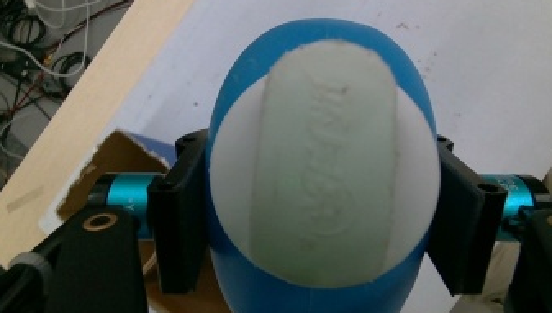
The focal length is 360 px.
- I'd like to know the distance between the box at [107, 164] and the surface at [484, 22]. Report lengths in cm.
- 48 cm
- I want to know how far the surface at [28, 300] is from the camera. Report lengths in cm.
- 6 cm
